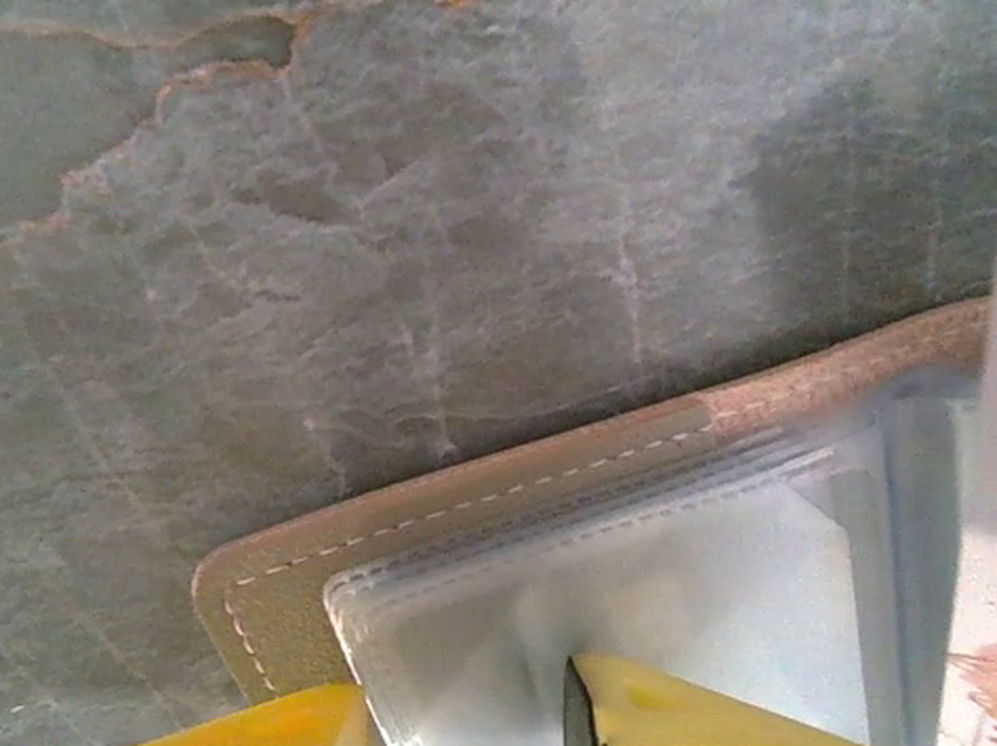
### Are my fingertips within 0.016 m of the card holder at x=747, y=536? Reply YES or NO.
NO

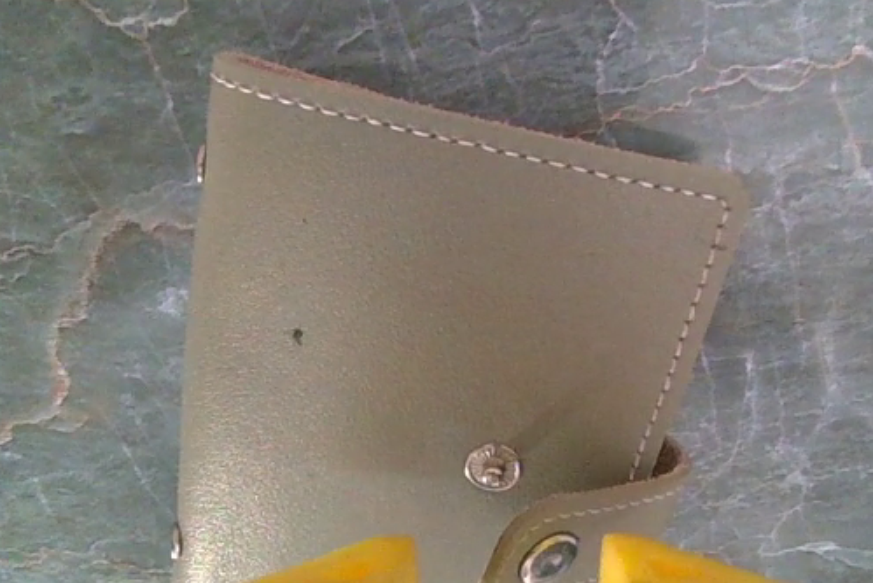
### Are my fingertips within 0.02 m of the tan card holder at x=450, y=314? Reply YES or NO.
NO

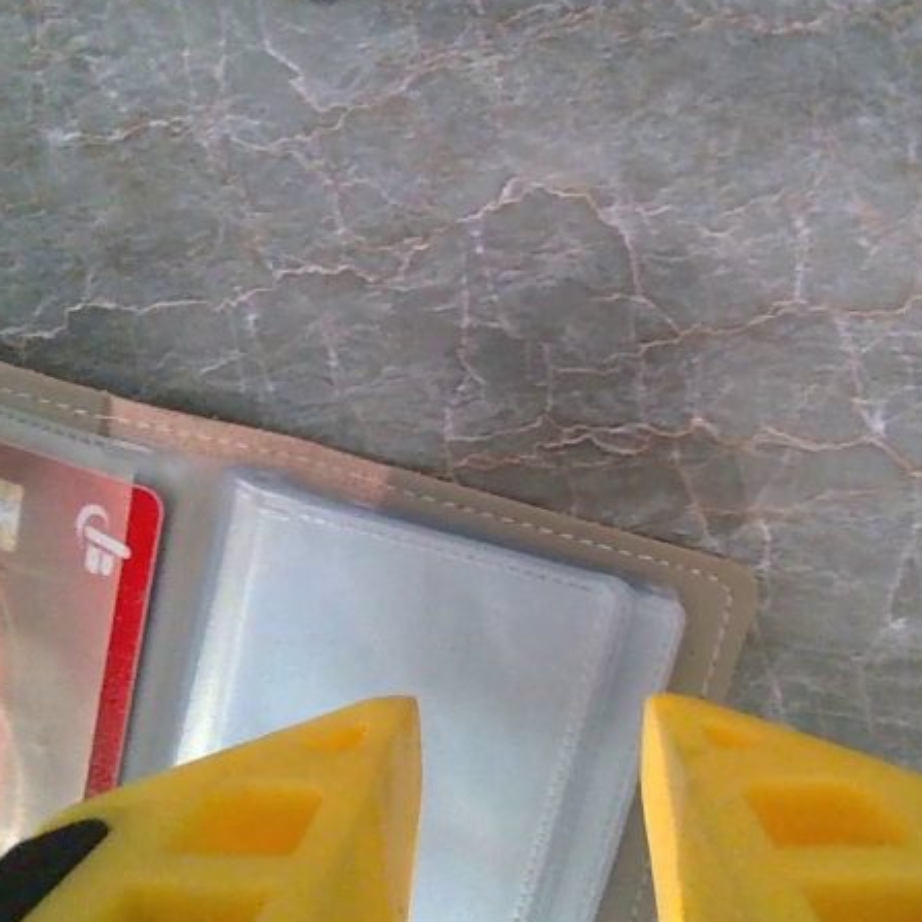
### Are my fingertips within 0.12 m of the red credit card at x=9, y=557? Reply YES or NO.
YES

